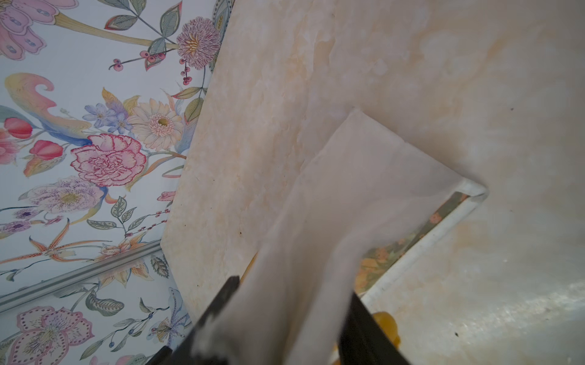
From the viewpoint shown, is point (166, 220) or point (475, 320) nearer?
point (475, 320)

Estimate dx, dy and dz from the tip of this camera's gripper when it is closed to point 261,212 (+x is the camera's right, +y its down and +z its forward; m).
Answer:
(-0.046, 0.015, 0.289)

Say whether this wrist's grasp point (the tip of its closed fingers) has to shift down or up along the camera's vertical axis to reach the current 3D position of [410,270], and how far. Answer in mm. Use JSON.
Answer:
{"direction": "down", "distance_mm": 51}

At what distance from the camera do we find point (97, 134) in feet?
1.317

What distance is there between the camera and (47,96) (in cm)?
31.9

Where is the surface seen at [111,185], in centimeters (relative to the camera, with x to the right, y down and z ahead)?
(-42.7, 2.4, 50.0)

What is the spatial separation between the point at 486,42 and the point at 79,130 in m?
0.591

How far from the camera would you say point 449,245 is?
209mm

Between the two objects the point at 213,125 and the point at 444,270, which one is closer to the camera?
the point at 444,270

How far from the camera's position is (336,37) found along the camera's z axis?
0.836 ft

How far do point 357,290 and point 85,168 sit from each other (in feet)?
1.839

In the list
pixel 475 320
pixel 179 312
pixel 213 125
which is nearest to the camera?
pixel 475 320

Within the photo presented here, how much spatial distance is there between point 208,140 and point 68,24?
25.6 cm

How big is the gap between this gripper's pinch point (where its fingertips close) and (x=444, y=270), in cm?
20.8

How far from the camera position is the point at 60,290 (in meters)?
0.604

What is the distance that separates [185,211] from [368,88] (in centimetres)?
56.3

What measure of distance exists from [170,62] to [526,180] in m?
0.521

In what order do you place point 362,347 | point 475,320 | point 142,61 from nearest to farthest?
point 362,347 < point 475,320 < point 142,61

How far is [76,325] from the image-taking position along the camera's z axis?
22.79 inches

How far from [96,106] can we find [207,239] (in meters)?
0.345

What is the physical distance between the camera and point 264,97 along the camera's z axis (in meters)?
0.344

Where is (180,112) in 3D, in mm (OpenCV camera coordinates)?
(-248, -137, 481)

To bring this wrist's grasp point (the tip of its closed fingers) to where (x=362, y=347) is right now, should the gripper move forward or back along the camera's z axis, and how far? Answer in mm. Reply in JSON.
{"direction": "back", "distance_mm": 33}

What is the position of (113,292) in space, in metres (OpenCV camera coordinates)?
(-0.559, 0.357, 0.663)

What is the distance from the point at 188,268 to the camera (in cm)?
62.9

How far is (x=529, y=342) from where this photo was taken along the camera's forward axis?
0.593 ft

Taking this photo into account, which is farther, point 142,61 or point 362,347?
point 142,61
